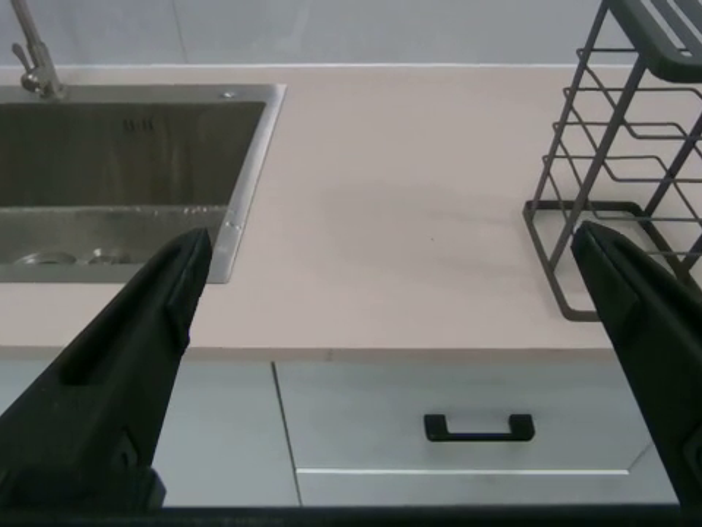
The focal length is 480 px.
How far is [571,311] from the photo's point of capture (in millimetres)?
356

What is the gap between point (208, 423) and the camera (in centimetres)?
43.4

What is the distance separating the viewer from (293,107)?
0.646 metres

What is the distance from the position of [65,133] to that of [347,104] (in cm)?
39.9

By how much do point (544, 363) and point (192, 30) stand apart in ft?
2.268

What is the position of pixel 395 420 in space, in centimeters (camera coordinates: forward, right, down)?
(42.8, 4.0, 14.1)

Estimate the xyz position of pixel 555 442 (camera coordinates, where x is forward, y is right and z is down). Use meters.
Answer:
(0.457, 0.197, 0.173)

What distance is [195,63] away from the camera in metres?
0.768

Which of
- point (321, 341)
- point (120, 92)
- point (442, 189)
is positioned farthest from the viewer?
point (120, 92)

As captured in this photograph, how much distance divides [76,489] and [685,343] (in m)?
0.100

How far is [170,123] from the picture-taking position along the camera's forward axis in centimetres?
67.4

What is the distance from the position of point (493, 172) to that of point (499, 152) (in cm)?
4.5

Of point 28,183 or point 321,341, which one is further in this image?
point 28,183

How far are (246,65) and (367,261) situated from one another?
1.667ft

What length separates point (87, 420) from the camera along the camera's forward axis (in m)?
0.071

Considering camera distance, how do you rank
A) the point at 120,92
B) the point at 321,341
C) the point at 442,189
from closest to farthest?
the point at 321,341
the point at 442,189
the point at 120,92

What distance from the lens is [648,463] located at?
49.3cm

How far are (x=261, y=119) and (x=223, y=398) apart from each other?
14.33 inches

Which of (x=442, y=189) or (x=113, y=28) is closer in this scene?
(x=442, y=189)

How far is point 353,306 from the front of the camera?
369mm

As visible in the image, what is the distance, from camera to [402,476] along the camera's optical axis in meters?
0.505

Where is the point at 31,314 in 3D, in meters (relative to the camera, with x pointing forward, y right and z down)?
(0.370, -0.243, 0.039)

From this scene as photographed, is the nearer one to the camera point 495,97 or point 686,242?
point 686,242
